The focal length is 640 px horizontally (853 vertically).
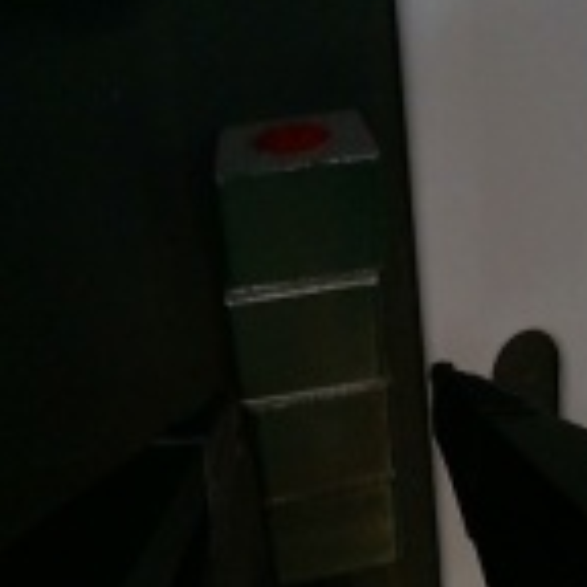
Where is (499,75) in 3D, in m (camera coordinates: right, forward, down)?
(0.042, 0.127, -0.033)

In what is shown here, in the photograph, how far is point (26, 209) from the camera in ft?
0.44

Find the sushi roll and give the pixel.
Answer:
(324,352)

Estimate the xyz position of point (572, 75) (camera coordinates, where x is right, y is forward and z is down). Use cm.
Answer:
(5.7, 12.7, -3.3)

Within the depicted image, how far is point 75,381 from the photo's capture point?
144 millimetres

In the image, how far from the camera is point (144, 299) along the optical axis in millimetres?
138

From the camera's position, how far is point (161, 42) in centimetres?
12.3

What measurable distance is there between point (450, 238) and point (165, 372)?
6.7 centimetres

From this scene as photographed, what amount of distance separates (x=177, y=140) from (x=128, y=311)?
0.03m

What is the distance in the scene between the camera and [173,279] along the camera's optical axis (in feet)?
0.45

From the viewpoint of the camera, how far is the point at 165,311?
0.457 feet

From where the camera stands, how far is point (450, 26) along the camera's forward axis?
12.5 centimetres

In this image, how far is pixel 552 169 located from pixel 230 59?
0.07 meters

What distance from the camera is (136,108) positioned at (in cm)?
12.7

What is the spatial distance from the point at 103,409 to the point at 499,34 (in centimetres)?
10.4
